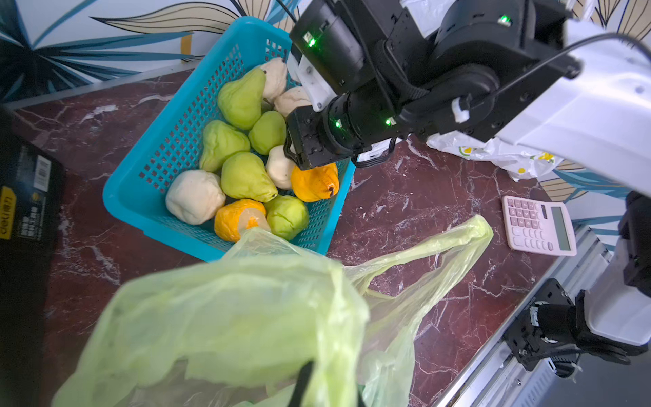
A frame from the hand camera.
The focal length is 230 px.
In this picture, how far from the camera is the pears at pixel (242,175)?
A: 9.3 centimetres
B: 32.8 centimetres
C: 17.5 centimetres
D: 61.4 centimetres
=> B
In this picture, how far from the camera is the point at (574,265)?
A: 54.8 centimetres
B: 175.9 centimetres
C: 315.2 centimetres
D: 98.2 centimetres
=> A
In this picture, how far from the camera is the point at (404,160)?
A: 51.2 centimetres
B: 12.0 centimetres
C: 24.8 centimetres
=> A
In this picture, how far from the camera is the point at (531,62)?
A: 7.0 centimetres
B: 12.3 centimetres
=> B
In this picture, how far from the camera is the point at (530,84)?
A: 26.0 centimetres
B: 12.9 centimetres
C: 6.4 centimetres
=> B
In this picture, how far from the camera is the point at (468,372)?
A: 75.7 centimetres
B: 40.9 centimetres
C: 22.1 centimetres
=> B
